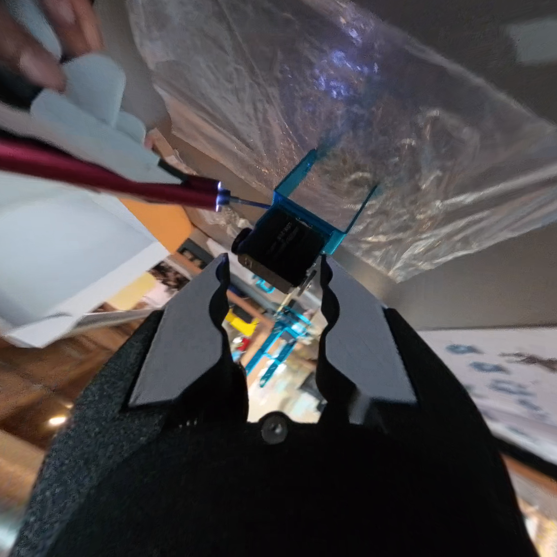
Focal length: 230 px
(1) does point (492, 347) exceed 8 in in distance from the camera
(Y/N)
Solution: Y
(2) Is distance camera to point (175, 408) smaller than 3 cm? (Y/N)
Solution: N
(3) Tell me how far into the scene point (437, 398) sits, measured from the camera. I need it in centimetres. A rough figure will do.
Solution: That's 6 cm.
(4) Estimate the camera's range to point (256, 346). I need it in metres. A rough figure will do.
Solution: Close to 2.70 m.
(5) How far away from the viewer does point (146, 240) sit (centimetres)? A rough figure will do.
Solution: The depth is 56 cm.
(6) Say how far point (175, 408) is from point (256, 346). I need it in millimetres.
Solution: Around 2758 mm, point to point.
